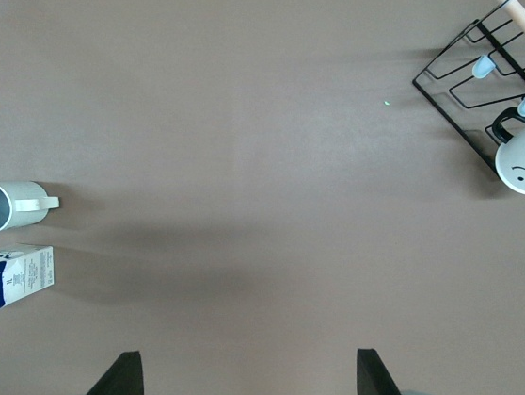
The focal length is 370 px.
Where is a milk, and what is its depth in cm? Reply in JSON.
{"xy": [13, 278], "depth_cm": 52.8}
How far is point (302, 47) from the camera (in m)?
0.580
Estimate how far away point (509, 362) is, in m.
0.639
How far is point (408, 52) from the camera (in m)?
0.572
